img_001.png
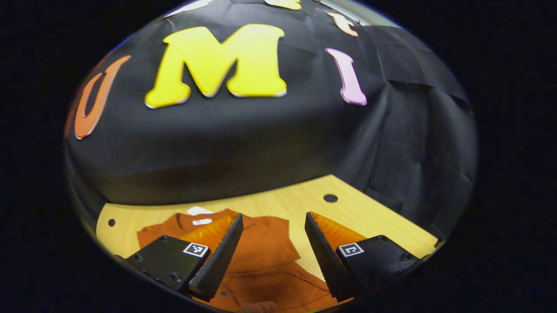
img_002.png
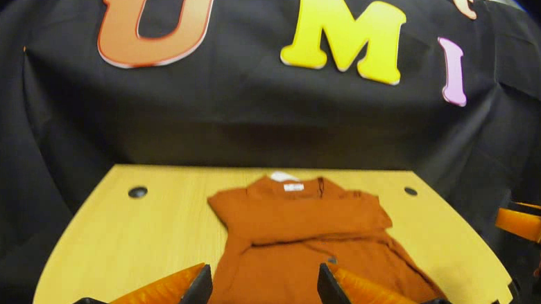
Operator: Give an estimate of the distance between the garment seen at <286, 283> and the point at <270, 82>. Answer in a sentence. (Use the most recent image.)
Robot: The vector from the garment seen at <286, 283> to the point at <270, 82> has a length of 439 mm.
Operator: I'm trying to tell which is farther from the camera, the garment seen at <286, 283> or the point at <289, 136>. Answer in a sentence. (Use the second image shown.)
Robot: Of the garment seen at <286, 283> and the point at <289, 136>, the one with the larger depth is the point at <289, 136>.
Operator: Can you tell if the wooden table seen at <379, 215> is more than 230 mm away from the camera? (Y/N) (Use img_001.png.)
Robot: Y
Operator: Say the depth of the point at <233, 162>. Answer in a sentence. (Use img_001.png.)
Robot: The estimated depth of the point at <233, 162> from the camera is 329 mm.
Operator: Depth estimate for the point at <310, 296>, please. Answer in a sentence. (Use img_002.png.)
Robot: The distance from the camera to the point at <310, 296> is 248 mm.
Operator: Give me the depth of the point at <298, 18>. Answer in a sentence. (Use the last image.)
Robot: In camera coordinates, the point at <298, 18> has a depth of 405 mm.
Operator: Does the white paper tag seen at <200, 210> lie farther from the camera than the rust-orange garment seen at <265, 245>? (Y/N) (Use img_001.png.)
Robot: Y
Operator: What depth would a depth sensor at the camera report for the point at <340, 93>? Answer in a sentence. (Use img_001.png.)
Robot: Measured from the camera, the point at <340, 93> is 339 mm away.
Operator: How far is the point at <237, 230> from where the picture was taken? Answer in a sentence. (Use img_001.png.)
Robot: The point at <237, 230> is at a depth of 111 mm.
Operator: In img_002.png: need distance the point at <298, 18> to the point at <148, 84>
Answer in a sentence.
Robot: Measured in 3D, the distance from the point at <298, 18> to the point at <148, 84> is 368 mm.
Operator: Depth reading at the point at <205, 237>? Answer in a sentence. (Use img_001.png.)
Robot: In camera coordinates, the point at <205, 237> has a depth of 81 mm.
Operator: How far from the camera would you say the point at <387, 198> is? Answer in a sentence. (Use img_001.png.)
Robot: The distance from the camera to the point at <387, 198> is 507 mm.
